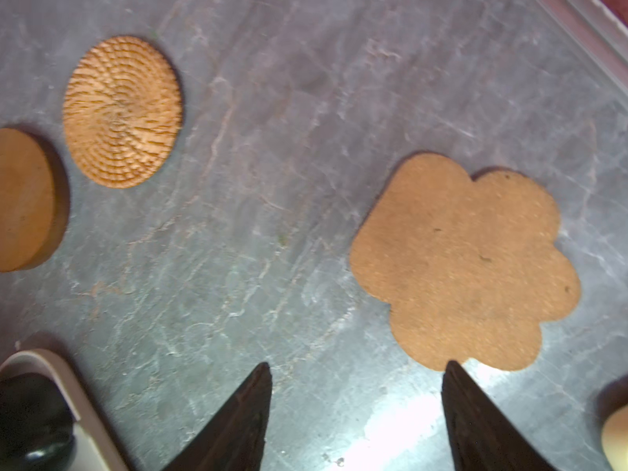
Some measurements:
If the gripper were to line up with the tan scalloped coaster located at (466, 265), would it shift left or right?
Right, as far as I can tell.
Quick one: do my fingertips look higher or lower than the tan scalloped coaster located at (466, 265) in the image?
The fingertips are lower in the image.
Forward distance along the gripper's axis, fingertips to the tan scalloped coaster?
Something like 7.0 centimeters.
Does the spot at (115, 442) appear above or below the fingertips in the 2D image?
The spot at (115, 442) appears below the fingertips in the 2D image.
